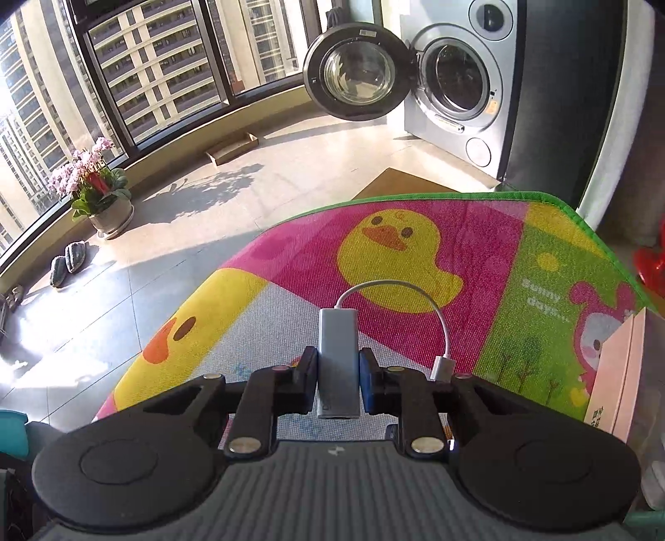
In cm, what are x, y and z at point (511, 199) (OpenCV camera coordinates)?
(20.1, -9.4, 30.9)

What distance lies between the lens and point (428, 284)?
26.7 centimetres

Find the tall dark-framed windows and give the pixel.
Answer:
(136, 83)

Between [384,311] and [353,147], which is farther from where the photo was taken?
[353,147]

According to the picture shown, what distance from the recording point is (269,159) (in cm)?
153.3

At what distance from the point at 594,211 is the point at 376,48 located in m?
1.109

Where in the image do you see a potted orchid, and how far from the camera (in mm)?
[97, 187], 1194 mm

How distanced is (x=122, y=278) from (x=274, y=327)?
1.272m

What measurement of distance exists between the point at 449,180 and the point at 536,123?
0.476m

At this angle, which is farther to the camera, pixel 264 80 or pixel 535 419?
pixel 264 80

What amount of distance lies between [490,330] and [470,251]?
0.284ft

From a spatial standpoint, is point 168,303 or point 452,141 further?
point 452,141

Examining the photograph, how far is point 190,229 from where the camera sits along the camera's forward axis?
1.265 meters

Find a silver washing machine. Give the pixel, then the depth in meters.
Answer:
(457, 83), 1.102 meters

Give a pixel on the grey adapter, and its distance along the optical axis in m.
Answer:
[337, 354], 0.133 m

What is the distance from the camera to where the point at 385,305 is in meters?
0.258

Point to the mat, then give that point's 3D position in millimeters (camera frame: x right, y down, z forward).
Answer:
[498, 258], at (158, -23, 273)

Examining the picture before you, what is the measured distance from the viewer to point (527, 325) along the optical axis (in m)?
0.227

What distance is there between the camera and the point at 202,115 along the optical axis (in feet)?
5.177

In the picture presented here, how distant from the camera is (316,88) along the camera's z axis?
1.205 metres

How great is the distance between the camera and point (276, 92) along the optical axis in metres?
1.710

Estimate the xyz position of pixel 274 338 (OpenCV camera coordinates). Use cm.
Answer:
(-5.1, 4.6, 24.8)

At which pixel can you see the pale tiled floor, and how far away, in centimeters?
(174,217), 135.3 centimeters
